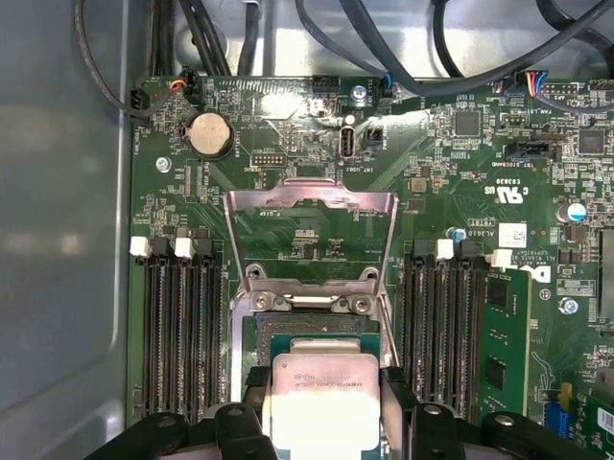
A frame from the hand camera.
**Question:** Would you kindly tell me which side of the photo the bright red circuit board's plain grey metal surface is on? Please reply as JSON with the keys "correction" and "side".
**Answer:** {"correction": "The circuit board is green, not bright red.", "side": "left"}

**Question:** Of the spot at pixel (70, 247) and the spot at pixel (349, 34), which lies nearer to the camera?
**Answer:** spot at pixel (70, 247)

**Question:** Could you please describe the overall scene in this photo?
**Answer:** A black gripper at the bottom of the view is holding a square metal-topped processor near a socket on a green circuit board. An open metal frame stands above the socket, with dark memory slots on both sides. Several cables run across the top, and a plain grey metal surface is on the left.

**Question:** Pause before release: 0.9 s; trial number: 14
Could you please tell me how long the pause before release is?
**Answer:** 0.9 s

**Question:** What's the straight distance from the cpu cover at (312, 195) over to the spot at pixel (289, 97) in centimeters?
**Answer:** 4.9

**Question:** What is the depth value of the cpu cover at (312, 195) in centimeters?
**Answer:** 18.2

